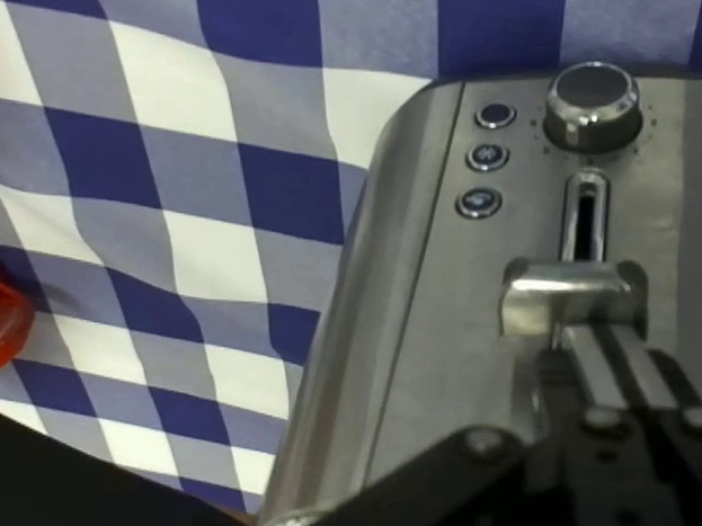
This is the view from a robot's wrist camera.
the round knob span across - 1.0 inches
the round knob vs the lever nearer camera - The lever
